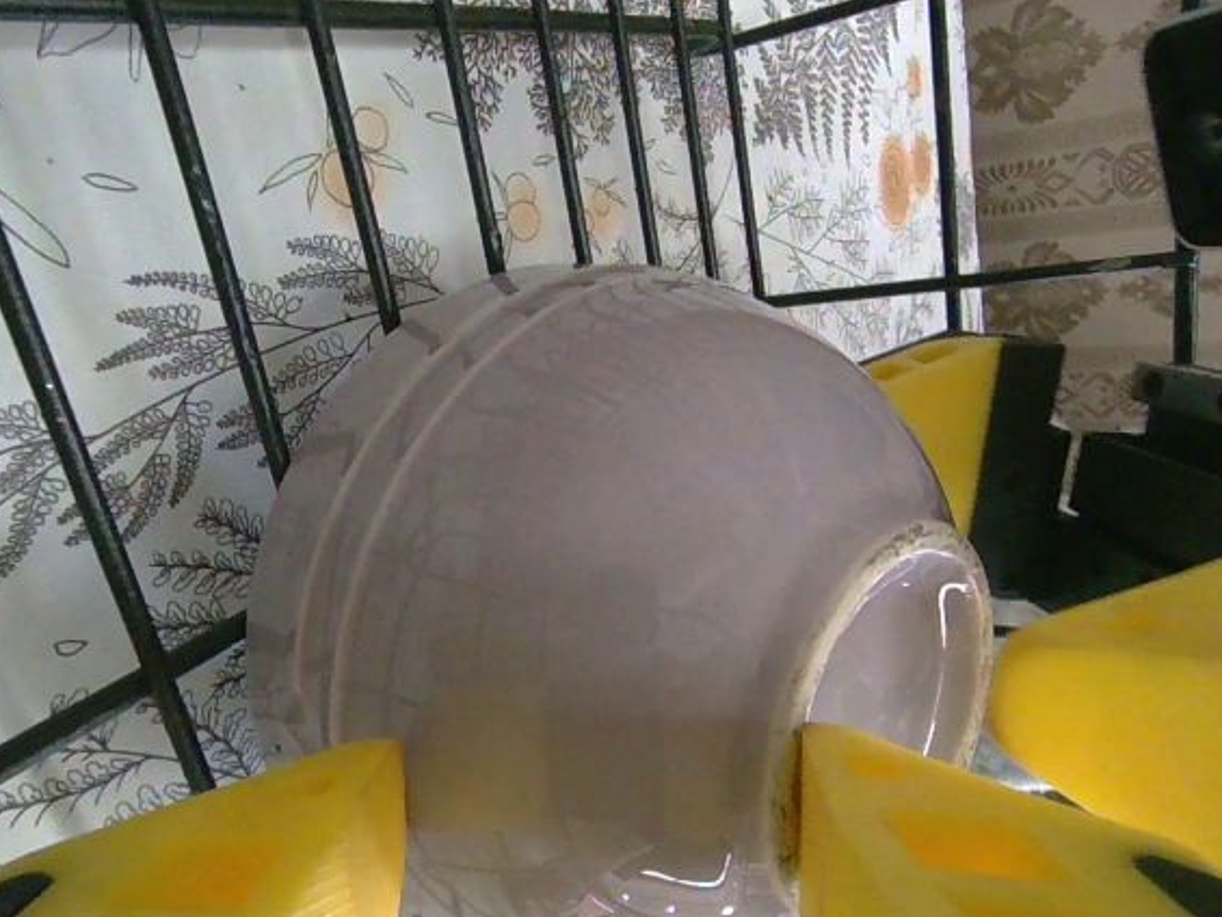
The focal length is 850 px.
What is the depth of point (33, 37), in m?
0.113
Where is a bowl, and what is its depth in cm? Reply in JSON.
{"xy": [606, 528], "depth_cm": 9.0}
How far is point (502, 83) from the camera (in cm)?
18.4
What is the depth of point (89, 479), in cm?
11.3
